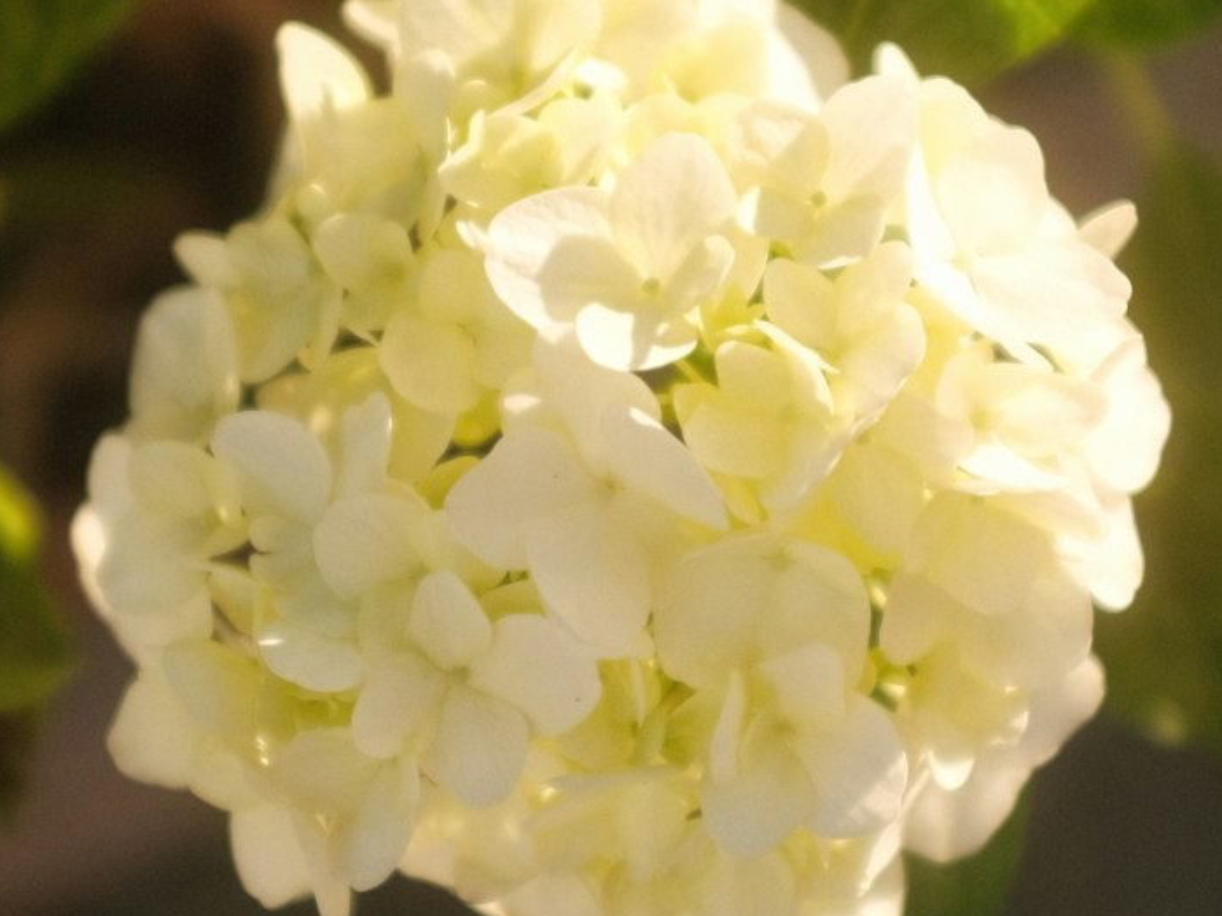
Depth of the white flower ball at <621, 467> from the viewer? Answer in a sentence. Answer: The white flower ball at <621, 467> lies at roughly 480 mm from the camera.
Give the depth of pixel <493, 534> relative to the camera. Answer in a sentence. Answer: Pixel <493, 534> has a depth from the camera of 481 mm.
how far away is pixel <383, 161> from the camera in this shot
Answer in a sentence. Answer: Measured from the camera, pixel <383, 161> is 521 mm away.
Checking: how far is pixel <796, 189> from my camera right now? Answer in a sentence. Answer: Along the camera's viewing axis, pixel <796, 189> is 490 mm out.
